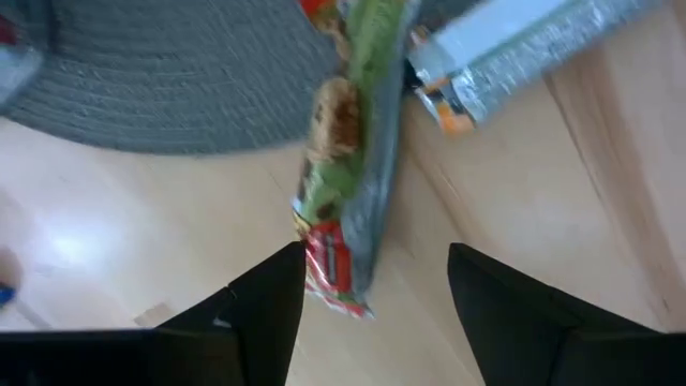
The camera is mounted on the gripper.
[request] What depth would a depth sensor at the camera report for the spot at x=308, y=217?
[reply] ~127 mm.
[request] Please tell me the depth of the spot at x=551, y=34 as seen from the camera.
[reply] ~111 mm.
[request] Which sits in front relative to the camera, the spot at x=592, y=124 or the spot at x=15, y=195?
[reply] The spot at x=592, y=124.
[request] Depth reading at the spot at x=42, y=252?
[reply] ~175 mm.
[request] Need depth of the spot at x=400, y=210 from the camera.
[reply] ~151 mm.
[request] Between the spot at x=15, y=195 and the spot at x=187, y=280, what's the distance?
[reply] ~92 mm.
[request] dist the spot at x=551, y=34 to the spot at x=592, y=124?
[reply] ~44 mm.
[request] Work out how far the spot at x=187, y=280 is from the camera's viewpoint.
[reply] ~172 mm.
